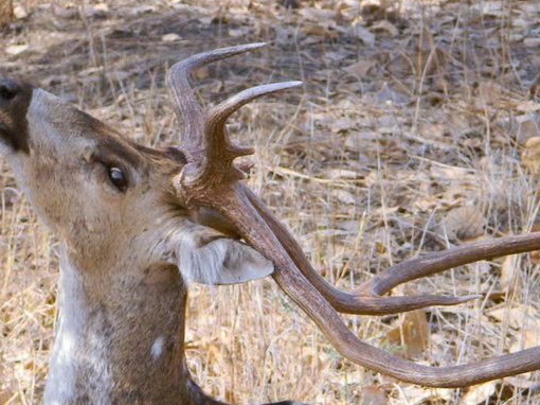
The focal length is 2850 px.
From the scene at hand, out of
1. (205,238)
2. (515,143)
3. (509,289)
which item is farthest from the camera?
(515,143)

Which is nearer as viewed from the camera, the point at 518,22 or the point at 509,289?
the point at 509,289

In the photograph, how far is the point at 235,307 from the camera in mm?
10298

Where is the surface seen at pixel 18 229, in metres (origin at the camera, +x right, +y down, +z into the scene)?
(-1.04, 0.11, 11.80)

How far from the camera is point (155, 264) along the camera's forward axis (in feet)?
20.9

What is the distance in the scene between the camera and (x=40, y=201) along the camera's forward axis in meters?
6.52

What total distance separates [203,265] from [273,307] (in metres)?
4.27

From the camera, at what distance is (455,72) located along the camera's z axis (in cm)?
1556

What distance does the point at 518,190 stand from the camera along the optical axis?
12379mm

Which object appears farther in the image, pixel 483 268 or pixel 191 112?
pixel 483 268

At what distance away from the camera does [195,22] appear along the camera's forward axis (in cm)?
1736

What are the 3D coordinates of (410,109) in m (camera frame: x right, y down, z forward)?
(0.73, -0.48, 14.83)

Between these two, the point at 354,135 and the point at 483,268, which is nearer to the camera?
the point at 483,268

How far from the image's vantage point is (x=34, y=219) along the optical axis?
485 inches

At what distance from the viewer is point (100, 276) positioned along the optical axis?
640 cm

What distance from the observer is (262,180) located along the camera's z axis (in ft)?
41.2

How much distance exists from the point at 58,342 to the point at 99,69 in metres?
9.30

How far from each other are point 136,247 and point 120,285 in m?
0.09

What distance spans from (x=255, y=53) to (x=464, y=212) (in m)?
3.85

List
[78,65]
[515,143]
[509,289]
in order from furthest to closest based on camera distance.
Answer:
[78,65] > [515,143] > [509,289]

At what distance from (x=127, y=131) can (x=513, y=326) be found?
155 inches

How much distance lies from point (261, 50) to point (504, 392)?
6.34 metres

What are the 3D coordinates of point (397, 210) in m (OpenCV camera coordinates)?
(0.57, 0.04, 12.78)
